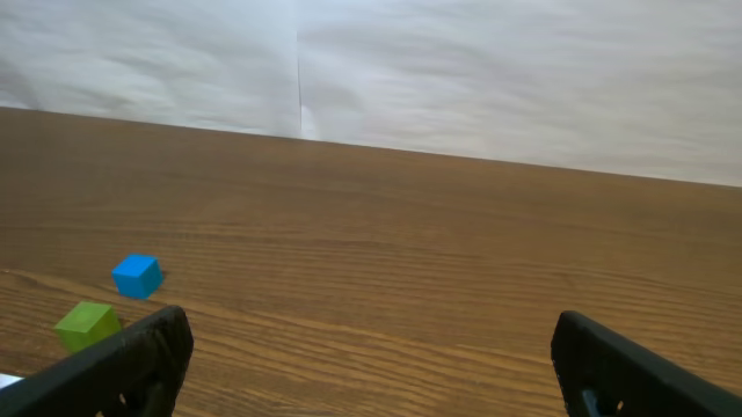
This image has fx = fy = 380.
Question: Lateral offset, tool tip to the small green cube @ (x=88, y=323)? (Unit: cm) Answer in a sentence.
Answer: Centering the tool tip on the small green cube @ (x=88, y=323) calls for a sideways translation of 20.5 centimeters left.

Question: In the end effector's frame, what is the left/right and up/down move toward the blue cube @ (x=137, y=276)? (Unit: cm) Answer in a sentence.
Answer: The alignment correction needed for the blue cube @ (x=137, y=276) in gripper coordinates is 20.0 centimeters left and 12.6 centimeters down.

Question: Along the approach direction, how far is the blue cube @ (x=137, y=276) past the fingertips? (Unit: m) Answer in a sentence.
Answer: To be level with the blue cube @ (x=137, y=276), the gripper must still advance 0.179 meters.

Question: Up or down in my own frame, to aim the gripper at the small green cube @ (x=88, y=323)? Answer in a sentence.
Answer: In the gripper's own frame, pointing straight at the small green cube @ (x=88, y=323) requires the gripper to move down.

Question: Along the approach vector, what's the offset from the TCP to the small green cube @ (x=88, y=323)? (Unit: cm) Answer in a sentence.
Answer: The axial distance from the jaws to the small green cube @ (x=88, y=323) is 12.4 centimeters.

